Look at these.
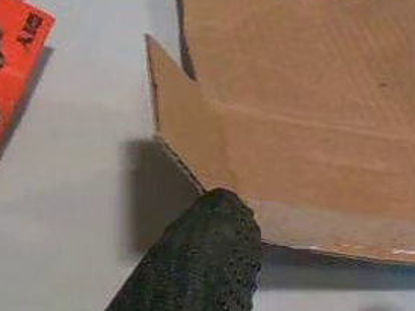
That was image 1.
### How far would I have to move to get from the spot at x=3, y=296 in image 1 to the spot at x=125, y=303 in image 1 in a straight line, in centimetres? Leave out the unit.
6.9

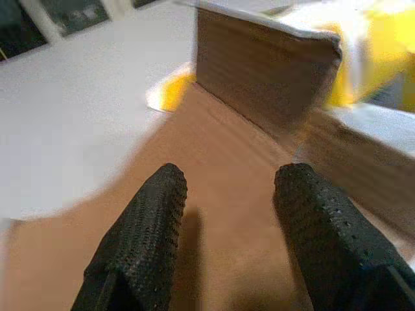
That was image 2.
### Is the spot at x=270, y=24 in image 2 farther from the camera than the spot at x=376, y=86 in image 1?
nope

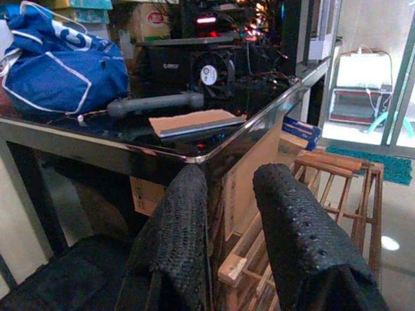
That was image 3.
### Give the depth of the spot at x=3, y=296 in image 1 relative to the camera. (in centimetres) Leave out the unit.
13.1

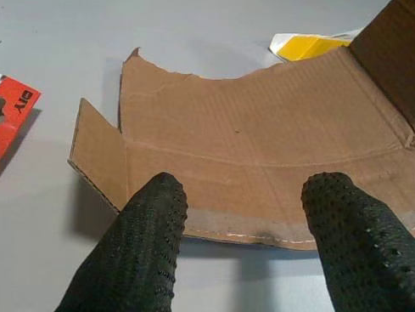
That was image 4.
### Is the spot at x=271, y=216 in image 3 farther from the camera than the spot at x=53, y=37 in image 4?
nope

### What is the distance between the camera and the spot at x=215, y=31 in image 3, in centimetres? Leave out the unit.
87.6

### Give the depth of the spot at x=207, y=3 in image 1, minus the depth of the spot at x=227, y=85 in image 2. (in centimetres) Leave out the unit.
6.8

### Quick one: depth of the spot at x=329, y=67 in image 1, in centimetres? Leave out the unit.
20.3

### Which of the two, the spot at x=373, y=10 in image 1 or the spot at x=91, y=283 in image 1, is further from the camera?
spot at x=373, y=10 in image 1

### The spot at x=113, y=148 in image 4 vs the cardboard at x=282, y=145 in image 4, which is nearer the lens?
spot at x=113, y=148 in image 4

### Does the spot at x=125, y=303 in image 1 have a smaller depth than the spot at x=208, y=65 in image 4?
yep

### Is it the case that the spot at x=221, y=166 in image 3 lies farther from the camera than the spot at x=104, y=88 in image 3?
nope

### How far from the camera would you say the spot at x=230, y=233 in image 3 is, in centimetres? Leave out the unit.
58.4

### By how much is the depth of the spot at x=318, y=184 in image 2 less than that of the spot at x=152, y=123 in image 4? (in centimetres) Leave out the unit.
10.1

